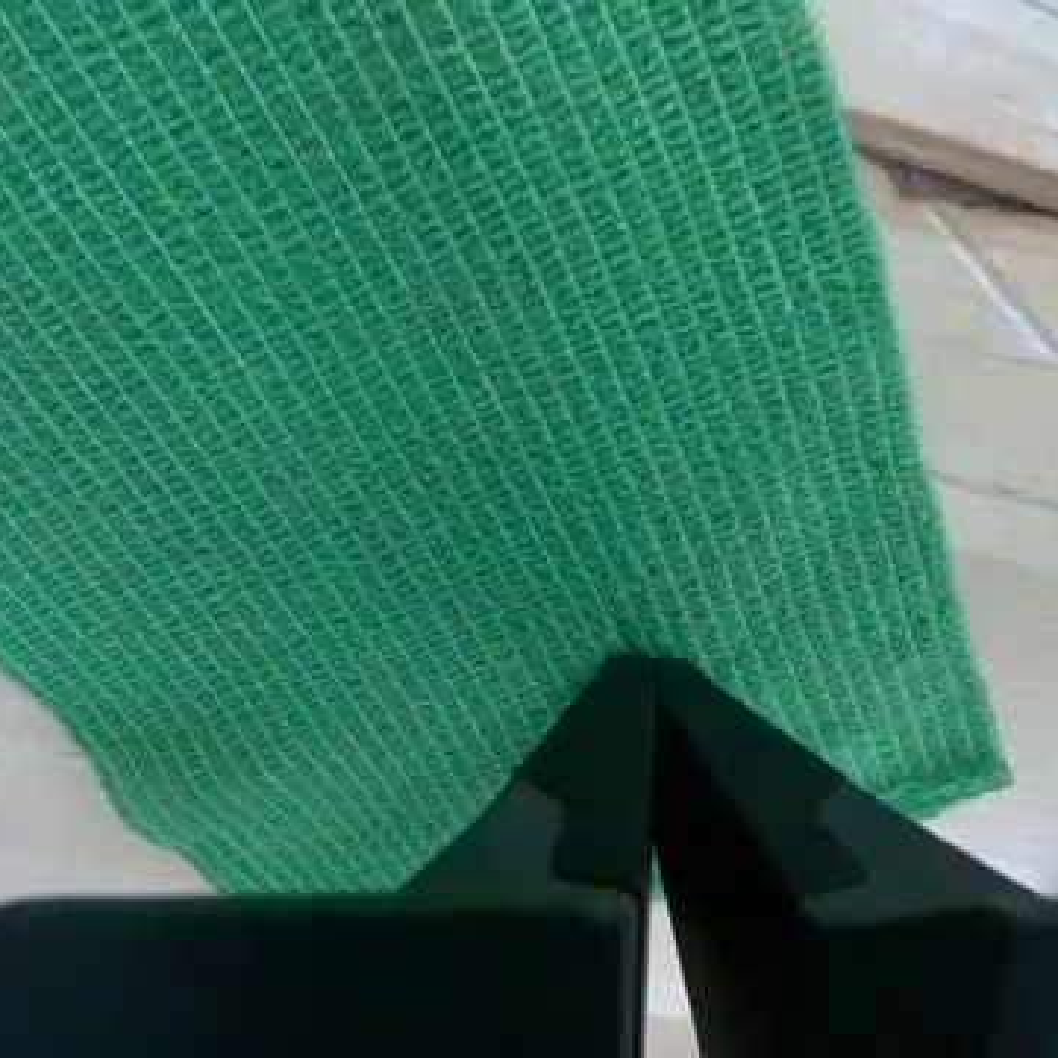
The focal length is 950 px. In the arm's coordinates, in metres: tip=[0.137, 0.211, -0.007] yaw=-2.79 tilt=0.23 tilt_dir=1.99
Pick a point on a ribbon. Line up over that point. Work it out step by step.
Ribbon: pixel (286, 386)
Spot straight below the gripper: (654, 677)
Offset right in the picture ≈ -0.036 m
Offset up in the picture ≈ 0.038 m
Picture right, in the arm's axes = (cos(yaw), sin(yaw)) = (cos(-2.79), sin(-2.79)) = (-0.939, -0.344)
Picture up, in the arm's axes = (-sin(yaw), cos(yaw)) = (0.344, -0.939)
Move = offset right × picture right + offset up × picture up = -0.036 × (-0.939, -0.344) + 0.038 × (0.344, -0.939) = (0.047, -0.023) m
New position = tip + move = (0.137, 0.211) + (0.047, -0.023) = (0.184, 0.188) m
Length of the move = √(0.047² + (-0.023)²) = 0.052 m
Already lined up (within 0.02 m)? 0.052 ≥ 0.02, so no
